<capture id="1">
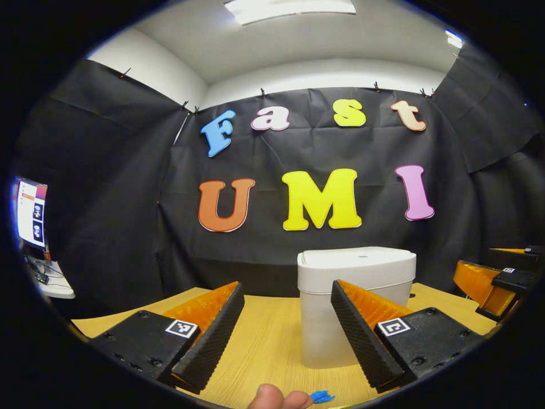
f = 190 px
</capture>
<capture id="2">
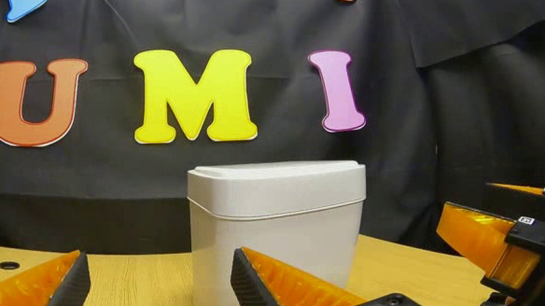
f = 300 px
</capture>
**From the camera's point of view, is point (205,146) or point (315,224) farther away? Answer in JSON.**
{"estimate": "point (205,146)"}

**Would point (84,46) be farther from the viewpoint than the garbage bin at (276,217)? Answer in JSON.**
{"estimate": true}

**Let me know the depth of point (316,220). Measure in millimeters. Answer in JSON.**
{"estimate_mm": 282}

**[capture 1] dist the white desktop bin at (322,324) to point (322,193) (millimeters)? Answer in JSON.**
{"estimate_mm": 619}

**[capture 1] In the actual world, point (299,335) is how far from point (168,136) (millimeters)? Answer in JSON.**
{"estimate_mm": 1236}

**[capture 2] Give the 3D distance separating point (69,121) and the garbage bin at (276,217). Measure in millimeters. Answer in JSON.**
{"estimate_mm": 640}

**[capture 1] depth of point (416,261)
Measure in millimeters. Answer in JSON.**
{"estimate_mm": 573}

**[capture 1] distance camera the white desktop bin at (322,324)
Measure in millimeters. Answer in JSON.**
{"estimate_mm": 193}

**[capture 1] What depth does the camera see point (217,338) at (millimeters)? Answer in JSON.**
{"estimate_mm": 73}

